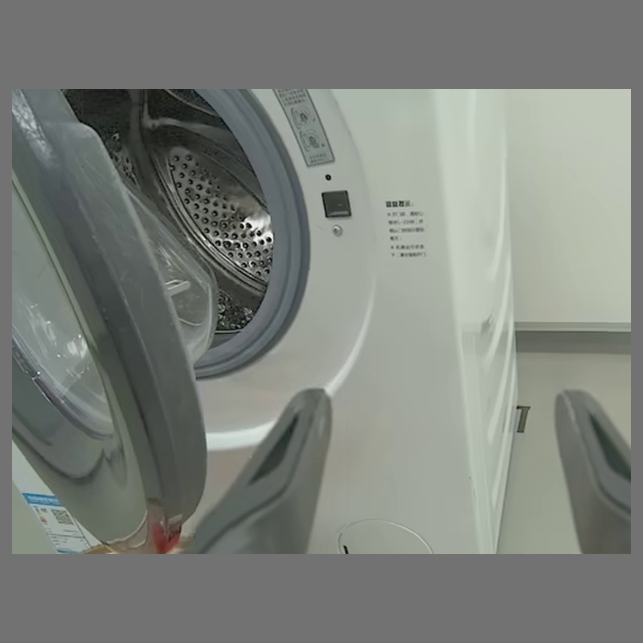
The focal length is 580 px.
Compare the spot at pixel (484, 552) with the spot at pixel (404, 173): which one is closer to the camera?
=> spot at pixel (404, 173)
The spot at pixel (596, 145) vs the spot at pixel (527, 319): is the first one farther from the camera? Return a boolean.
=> False
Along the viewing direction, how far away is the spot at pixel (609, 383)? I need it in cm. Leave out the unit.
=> 99.3
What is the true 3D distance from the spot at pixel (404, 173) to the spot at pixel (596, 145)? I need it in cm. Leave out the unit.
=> 64.5
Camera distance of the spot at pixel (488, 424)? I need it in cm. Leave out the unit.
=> 61.2
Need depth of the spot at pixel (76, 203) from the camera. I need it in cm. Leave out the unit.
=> 28.8
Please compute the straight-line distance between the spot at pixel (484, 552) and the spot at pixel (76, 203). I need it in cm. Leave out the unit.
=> 49.7
